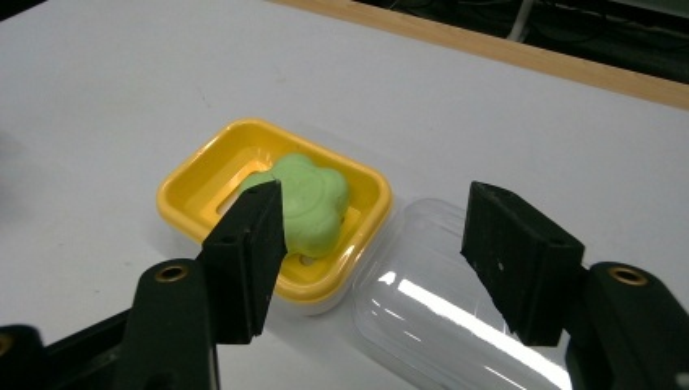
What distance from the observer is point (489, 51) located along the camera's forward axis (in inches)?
14.34

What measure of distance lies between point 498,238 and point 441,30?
36.8 centimetres

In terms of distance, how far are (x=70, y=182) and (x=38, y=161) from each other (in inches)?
1.70

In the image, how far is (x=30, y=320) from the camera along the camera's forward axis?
0.677 ft

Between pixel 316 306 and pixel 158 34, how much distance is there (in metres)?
0.368

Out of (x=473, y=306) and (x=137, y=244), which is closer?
(x=473, y=306)

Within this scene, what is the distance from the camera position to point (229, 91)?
32.7 cm

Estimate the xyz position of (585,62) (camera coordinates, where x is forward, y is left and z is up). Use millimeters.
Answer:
(350, -242, 132)

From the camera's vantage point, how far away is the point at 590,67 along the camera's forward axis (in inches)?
13.54

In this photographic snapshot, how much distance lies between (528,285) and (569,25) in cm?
199.3

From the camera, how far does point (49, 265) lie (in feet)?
0.746

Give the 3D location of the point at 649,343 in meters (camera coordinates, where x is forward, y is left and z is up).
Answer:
(0.052, -0.045, -0.022)

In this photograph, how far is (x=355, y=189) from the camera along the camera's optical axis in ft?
0.746

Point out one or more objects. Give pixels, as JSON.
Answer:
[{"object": "clear lid", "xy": [439, 309]}]

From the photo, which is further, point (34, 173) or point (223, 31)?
point (223, 31)

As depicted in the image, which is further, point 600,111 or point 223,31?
point 223,31

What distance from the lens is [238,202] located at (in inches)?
3.53

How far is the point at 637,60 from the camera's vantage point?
1.446 meters
